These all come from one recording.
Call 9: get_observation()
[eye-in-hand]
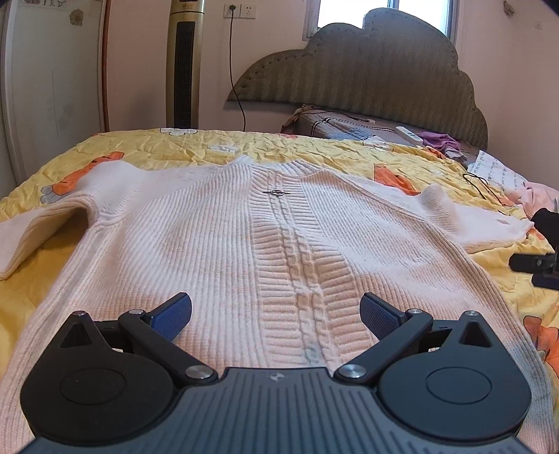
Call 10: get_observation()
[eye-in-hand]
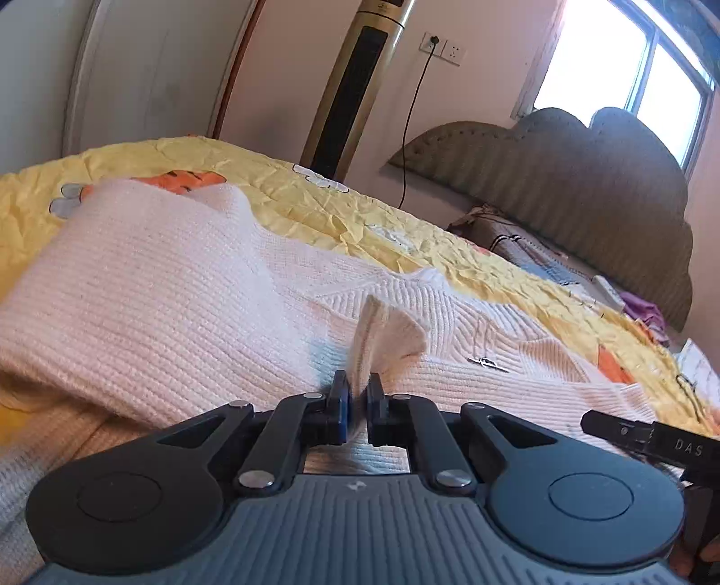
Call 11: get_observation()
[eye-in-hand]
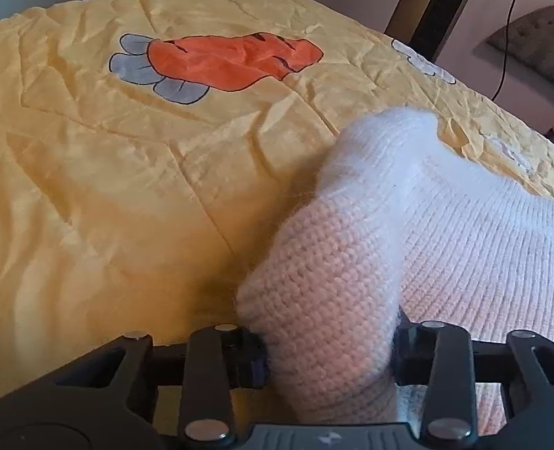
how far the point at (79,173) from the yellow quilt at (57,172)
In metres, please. About 0.011 m.
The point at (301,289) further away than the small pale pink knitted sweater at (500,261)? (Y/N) N
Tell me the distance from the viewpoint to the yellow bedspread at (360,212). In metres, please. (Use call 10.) 0.454 m.
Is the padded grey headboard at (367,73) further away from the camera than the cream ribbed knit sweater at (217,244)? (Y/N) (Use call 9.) Y
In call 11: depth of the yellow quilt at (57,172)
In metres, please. Roughly 0.168 m from the viewpoint.
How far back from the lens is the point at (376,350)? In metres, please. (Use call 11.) The depth is 0.105 m.
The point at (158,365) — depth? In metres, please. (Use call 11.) I'd say 0.092 m.
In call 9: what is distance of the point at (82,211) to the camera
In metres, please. I'd estimate 0.237 m.
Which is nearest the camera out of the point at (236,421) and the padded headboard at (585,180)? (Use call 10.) The point at (236,421) is closer.
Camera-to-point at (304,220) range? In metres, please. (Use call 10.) 0.341 m.
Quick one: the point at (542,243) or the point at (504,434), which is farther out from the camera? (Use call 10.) The point at (542,243) is further away.
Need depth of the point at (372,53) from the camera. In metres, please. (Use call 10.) I'd estimate 0.641 m.
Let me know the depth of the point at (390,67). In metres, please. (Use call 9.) Depth: 1.196 m.
